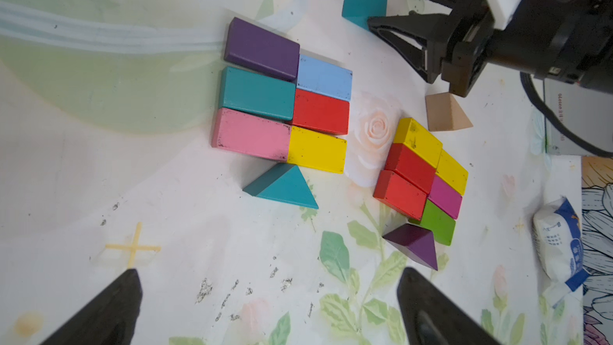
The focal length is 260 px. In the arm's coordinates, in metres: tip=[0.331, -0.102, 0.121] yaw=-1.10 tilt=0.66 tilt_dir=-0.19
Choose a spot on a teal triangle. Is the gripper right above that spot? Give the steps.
Teal triangle: at (286, 187)
Where the gripper would land: (208, 212)
Gap right in the picture ≈ 0.052 m
Gap up in the picture ≈ 0.018 m
Picture right, in the arm's axes = (cos(yaw), sin(yaw)) = (cos(-1.10), sin(-1.10)) = (0.454, -0.891)
Picture up, in the arm's axes = (-sin(yaw), cos(yaw)) = (0.891, 0.454)
Move = gap right × picture right + gap up × picture up = 0.052 × (0.454, -0.891) + 0.018 × (0.891, 0.454) = (0.040, -0.038) m
Target = tip + move = (0.331, -0.102) + (0.040, -0.038) = (0.371, -0.140) m
Length of the move = √(0.040² + (-0.038)²) = 0.055 m
Lined up (within 0.02 m)? 0.055 ≥ 0.02, so no
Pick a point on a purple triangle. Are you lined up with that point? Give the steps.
Purple triangle: at (415, 243)
Where the gripper would land: (208, 212)
Gap right in the picture ≈ 0.198 m
Gap up in the picture ≈ -0.043 m
Picture right, in the arm's axes = (cos(yaw), sin(yaw)) = (cos(-1.10), sin(-1.10)) = (0.454, -0.891)
Picture up, in the arm's axes = (-sin(yaw), cos(yaw)) = (0.891, 0.454)
Move = gap right × picture right + gap up × picture up = 0.198 × (0.454, -0.891) + (-0.043) × (0.891, 0.454) = (0.052, -0.196) m
Target = tip + move = (0.331, -0.102) + (0.052, -0.196) = (0.383, -0.298) m
Length of the move = √(0.052² + (-0.196)²) = 0.203 m
Lined up (within 0.02 m)? 0.203 ≥ 0.02, so no
